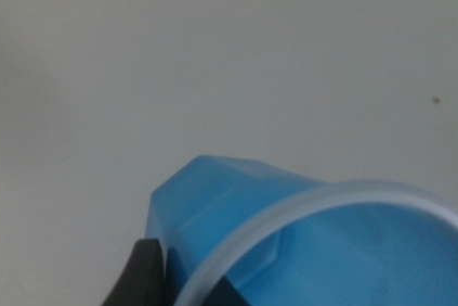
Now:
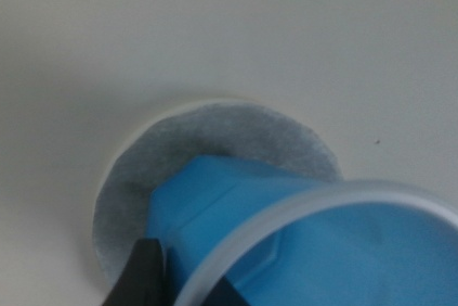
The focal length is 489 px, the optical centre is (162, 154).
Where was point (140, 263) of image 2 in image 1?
on the gripper
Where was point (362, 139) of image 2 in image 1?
hidden
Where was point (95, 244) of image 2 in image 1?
hidden
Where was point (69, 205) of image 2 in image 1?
hidden
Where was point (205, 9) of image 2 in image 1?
[297, 139]
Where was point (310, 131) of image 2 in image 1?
hidden
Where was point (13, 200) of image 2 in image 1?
hidden
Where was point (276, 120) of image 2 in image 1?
hidden
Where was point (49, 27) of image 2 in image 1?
[197, 138]
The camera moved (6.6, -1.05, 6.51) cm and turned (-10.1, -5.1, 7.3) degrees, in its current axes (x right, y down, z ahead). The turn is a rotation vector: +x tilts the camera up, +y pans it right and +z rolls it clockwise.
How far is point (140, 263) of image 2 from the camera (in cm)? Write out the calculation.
Same point in image 1: it moves with the camera, so can't triangulate
Depth ≈ 10.2 cm
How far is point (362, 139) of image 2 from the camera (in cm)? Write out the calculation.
Same point in image 1: hidden, so can't triangulate
Depth ≈ 17.1 cm
